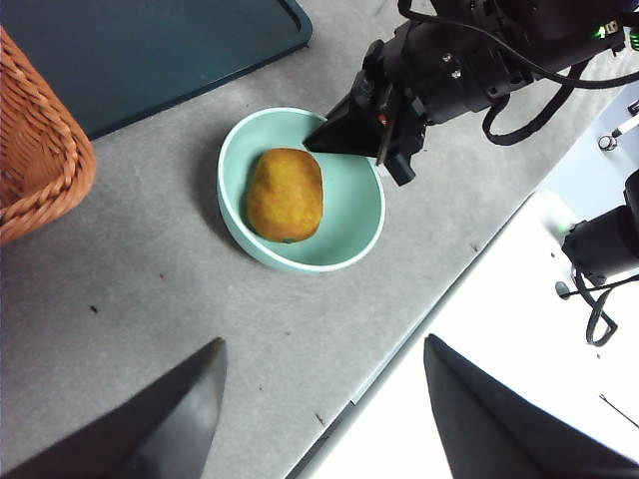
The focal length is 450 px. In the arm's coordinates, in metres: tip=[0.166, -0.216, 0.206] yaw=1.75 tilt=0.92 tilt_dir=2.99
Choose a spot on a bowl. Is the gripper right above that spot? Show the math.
Bowl: pixel (349, 215)
Spot straight below the gripper: (210, 424)
Gap right in the picture ≈ 0.083 m
Gap up in the picture ≈ 0.148 m
Picture right, in the arm's axes = (cos(yaw), sin(yaw)) = (cos(1.75), sin(1.75)) = (-0.178, 0.984)
Picture up, in the arm's axes = (-sin(yaw), cos(yaw)) = (-0.984, -0.178)
Move = gap right × picture right + gap up × picture up = 0.083 × (-0.178, 0.984) + 0.148 × (-0.984, -0.178) = (-0.160, 0.055) m
Goal = tip + move = (0.166, -0.216) + (-0.160, 0.055) = (0.006, -0.161) m
Length of the move = √((-0.160)² + 0.055²) = 0.169 m
Lined up (within 0.02 m)? 0.169 ≥ 0.02, so no
